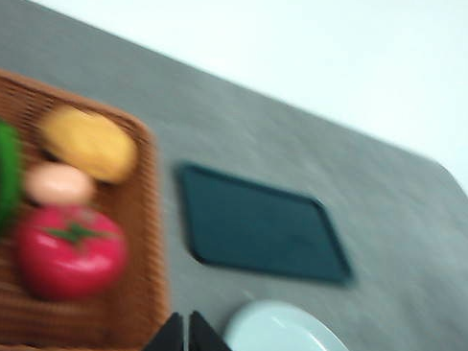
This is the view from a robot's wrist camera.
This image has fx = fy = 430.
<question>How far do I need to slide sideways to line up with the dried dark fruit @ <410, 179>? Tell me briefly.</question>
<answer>I can't answer that: there isn't a dried dark fruit in the photo.</answer>
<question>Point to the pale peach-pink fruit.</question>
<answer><58, 183></answer>
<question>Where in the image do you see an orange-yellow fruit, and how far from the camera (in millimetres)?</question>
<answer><88, 144>, 426 mm</answer>
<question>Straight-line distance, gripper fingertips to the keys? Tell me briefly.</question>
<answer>I can't see the keys here.</answer>
